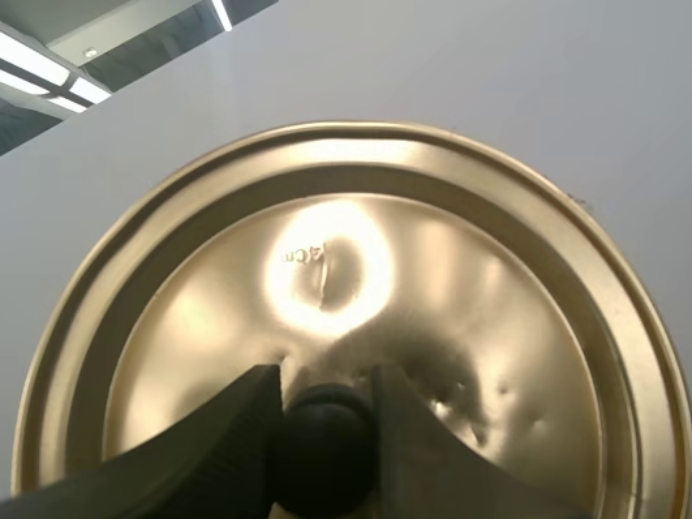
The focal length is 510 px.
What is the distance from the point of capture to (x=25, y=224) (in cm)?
42.4

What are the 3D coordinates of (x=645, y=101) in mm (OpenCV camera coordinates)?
(235, -125, 379)

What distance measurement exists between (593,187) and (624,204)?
26 mm

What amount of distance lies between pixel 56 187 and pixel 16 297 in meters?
0.09

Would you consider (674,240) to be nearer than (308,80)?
Yes

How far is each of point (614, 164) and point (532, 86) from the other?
0.09 metres

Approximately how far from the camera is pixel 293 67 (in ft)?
1.42

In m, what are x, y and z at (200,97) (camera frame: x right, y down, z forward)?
(-0.123, -0.138, 0.438)

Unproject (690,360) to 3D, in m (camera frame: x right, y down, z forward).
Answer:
(0.256, 0.075, 0.356)

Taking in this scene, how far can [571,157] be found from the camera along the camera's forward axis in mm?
372

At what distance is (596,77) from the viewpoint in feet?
1.28

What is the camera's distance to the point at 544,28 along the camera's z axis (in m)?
0.41

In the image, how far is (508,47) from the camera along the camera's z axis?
1.349 ft

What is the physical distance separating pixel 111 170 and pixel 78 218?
0.05m

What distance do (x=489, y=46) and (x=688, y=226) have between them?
0.21 m

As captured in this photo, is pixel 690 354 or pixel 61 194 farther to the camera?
pixel 61 194

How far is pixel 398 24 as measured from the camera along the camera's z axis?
43.2 centimetres

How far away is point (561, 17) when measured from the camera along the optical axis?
41.3 cm

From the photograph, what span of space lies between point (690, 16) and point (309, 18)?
0.32 metres

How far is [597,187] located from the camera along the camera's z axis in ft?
1.18
